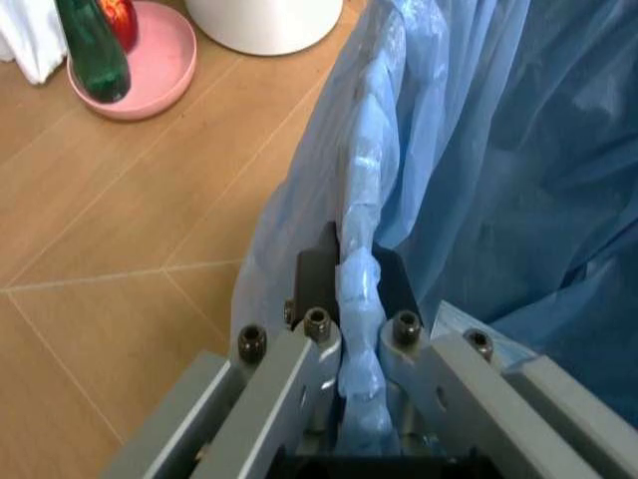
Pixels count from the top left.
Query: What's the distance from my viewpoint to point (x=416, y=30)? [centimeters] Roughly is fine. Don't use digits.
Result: twelve centimetres
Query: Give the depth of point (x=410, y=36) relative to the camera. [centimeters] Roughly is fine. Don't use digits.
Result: twelve centimetres
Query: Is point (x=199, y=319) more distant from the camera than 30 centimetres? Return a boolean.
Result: true
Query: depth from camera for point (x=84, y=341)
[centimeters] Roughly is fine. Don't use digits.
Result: forty-two centimetres
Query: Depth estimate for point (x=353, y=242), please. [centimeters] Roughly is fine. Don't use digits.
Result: nine centimetres
